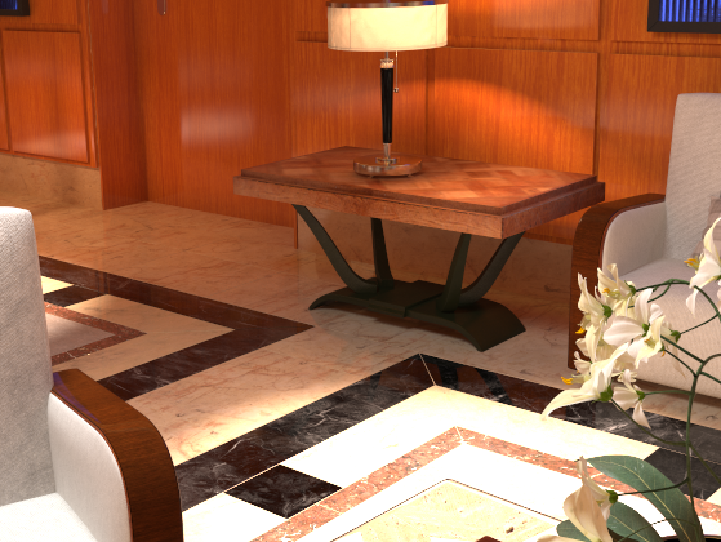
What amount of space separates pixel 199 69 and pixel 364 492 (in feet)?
12.2

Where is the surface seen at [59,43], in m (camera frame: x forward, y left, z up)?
(6.51, 1.75, 1.33)

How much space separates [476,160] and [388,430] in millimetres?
1683

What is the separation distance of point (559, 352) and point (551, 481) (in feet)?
3.50

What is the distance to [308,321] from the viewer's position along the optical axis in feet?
15.2

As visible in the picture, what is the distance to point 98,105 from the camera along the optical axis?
6.51m

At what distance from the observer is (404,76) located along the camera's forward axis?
16.6 ft

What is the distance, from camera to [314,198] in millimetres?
4370

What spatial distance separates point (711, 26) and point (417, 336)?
5.05 ft

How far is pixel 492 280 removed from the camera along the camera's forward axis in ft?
14.9

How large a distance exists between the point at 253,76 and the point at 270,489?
3.36 meters

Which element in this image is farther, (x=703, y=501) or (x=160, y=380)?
(x=160, y=380)

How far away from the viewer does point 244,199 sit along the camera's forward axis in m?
6.38

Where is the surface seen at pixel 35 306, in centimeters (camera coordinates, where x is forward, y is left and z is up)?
(236, 68, -8)

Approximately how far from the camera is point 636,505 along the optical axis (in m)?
3.15

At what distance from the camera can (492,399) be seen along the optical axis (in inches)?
152

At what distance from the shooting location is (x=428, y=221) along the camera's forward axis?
4.06 meters

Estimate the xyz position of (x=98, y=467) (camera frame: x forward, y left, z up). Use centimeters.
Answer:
(214, 50, -37)

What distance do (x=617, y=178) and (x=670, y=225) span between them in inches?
18.6

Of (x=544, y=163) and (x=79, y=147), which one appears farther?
(x=79, y=147)

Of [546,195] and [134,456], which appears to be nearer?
[134,456]

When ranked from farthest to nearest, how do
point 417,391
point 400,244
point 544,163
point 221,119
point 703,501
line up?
1. point 221,119
2. point 400,244
3. point 544,163
4. point 417,391
5. point 703,501

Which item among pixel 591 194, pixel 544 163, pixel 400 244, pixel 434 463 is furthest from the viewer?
pixel 400 244
